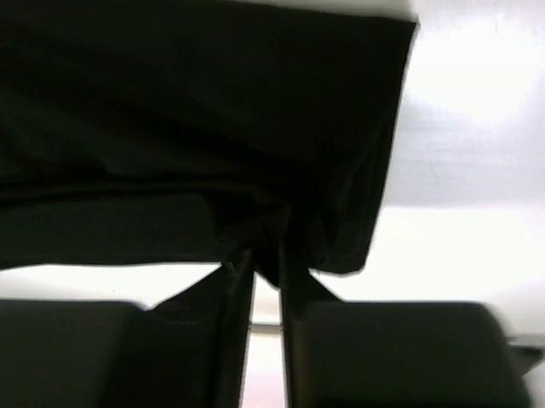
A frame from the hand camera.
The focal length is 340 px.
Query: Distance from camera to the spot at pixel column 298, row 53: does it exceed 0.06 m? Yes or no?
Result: Yes.
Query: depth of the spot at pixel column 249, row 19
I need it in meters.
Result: 0.117 m.
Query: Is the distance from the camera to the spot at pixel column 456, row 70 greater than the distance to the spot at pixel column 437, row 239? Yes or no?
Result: No.
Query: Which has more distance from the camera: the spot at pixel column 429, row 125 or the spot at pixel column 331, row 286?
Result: The spot at pixel column 331, row 286.
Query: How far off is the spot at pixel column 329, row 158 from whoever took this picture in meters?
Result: 0.152 m.
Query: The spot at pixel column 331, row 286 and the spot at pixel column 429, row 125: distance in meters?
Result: 0.151 m.
